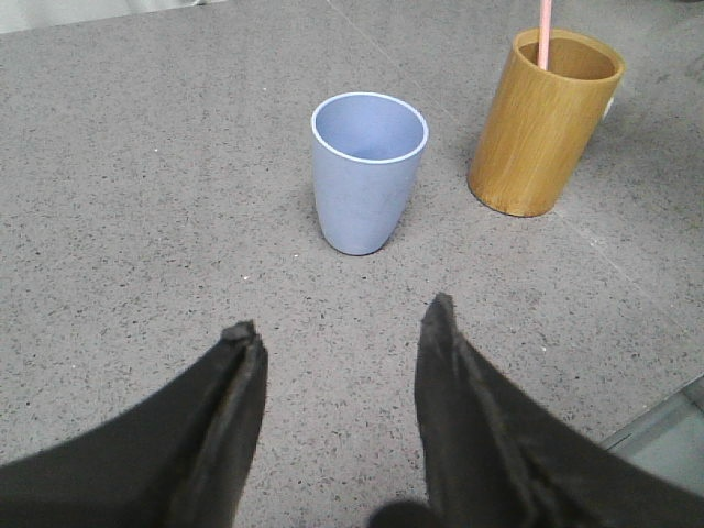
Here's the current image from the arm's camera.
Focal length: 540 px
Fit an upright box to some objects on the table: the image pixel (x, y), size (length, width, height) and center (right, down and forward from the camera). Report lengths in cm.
light blue cup: [369, 146]; [7.6, 7.6, 10.7]; [0.8, -5.8, 39.7] cm

